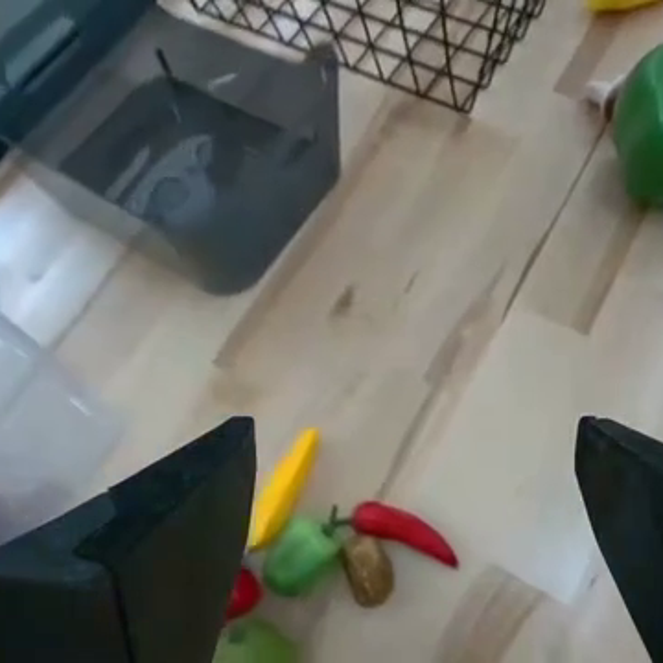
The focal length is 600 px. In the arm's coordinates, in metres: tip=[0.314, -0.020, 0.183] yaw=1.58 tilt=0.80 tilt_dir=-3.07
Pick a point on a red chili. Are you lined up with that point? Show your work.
Red chili: pixel (382, 522)
Spot straight below the gripper: (413, 553)
Error right in the picture ≈ -0.014 m
Error up in the picture ≈ 0.014 m
Picture right, in the arm's axes = (cos(yaw), sin(yaw)) = (cos(1.58), sin(1.58)) = (-0.009, 1.000)
Picture up, in the arm's axes = (-sin(yaw), cos(yaw)) = (-1.000, -0.009)
Move = error right * picture right + error up * picture up = -0.014 * (-0.009, 1.000) + 0.014 * (-1.000, -0.009) = (-0.014, -0.014) m
Goal = tip + move = (0.314, -0.020) + (-0.014, -0.014) = (0.300, -0.034) m
Distance to move = sqrt((-0.014)^2 + (-0.014)^2) = 0.01980 m
Lined up (within 0.02 m)? 0.01980 < 0.02, so yes
